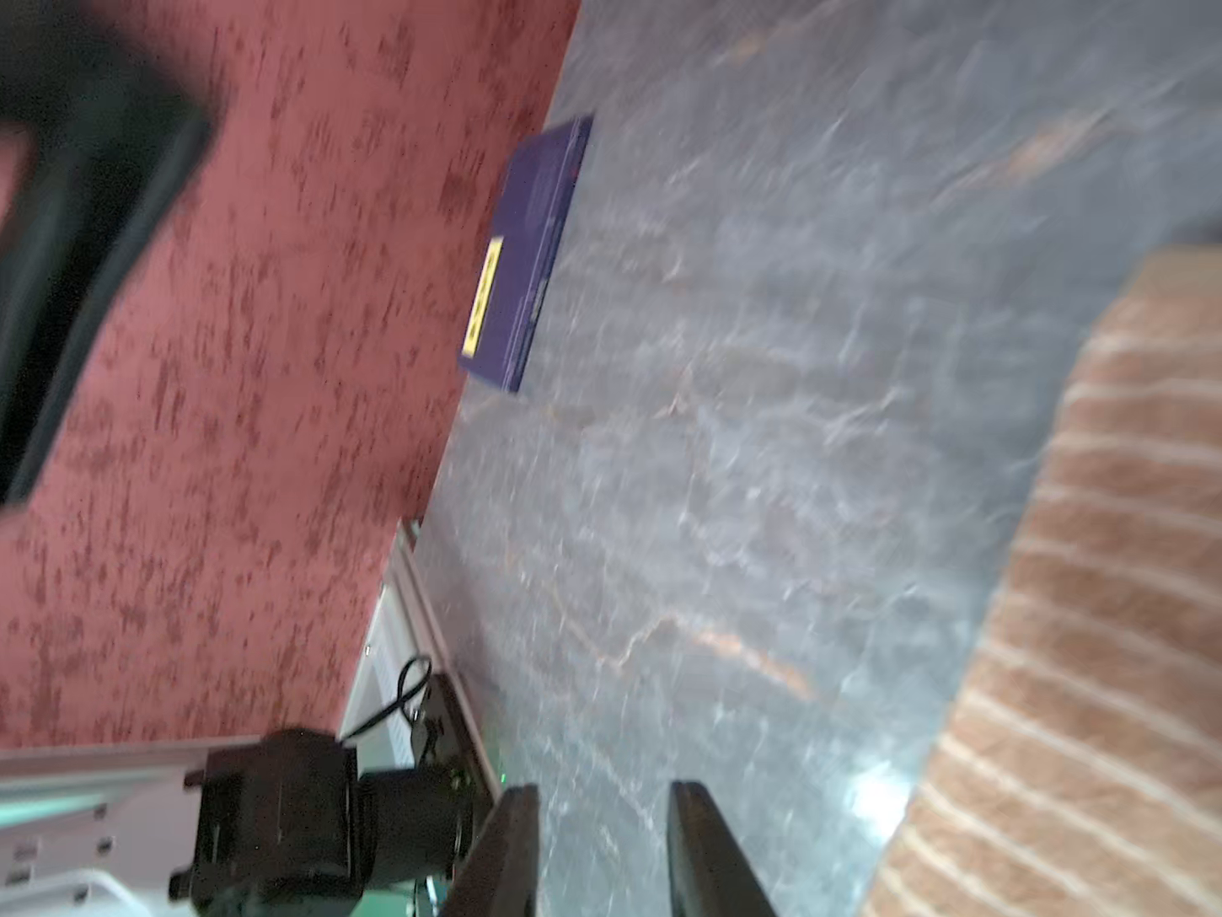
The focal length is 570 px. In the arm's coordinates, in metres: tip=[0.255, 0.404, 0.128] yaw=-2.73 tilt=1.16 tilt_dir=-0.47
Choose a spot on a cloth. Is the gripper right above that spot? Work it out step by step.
Cloth: at (1197, 613)
Where the gripper would land: (918, 779)
Offset right in the image ≈ 0.062 m
Offset up in the image ≈ 0.033 m
Image right, in the arm's axes = (cos(yaw), sin(yaw)) = (cos(-2.73), sin(-2.73)) = (-0.916, -0.400)
Image up, in the arm's axes = (-sin(yaw), cos(yaw)) = (0.400, -0.916)
Move = offset right × image right + offset up × image up = 0.062 × (-0.916, -0.400) + 0.033 × (0.400, -0.916) = (-0.044, -0.055) m
Target = tip + move = (0.255, 0.404) + (-0.044, -0.055) = (0.211, 0.349) m
Length of the move = √((-0.044)² + (-0.055)²) = 0.070 m
Lined up (within 0.02 m)? 0.070 ≥ 0.02, so no
